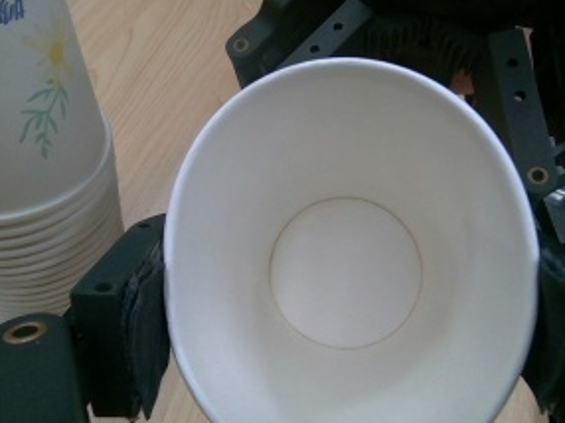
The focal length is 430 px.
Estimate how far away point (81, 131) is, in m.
0.14
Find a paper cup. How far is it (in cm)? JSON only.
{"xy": [352, 246], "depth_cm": 11.9}
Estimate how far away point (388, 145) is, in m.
0.10
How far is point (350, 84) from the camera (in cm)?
8.6
